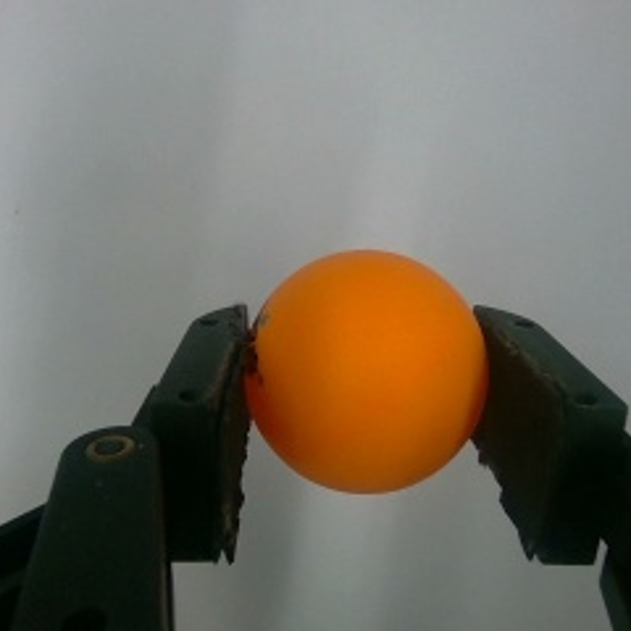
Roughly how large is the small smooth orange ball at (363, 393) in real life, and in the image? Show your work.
Real size ~ 3.5 cm
Edges: (347, 491), (387, 252)
Size in the image = sqrt((387 - 347)**2 + (491 - 252)**2) = 242 px
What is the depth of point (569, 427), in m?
0.063
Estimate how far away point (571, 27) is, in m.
0.191
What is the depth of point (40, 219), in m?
0.206
